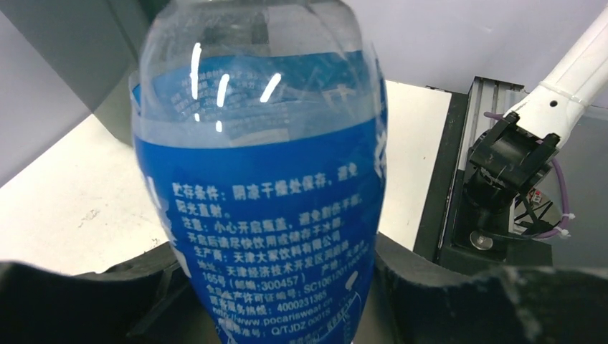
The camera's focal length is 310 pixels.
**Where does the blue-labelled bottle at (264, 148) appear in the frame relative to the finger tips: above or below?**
Above.

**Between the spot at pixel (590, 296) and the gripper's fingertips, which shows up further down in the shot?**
The spot at pixel (590, 296).

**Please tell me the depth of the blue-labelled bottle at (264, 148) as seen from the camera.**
6.1 centimeters.

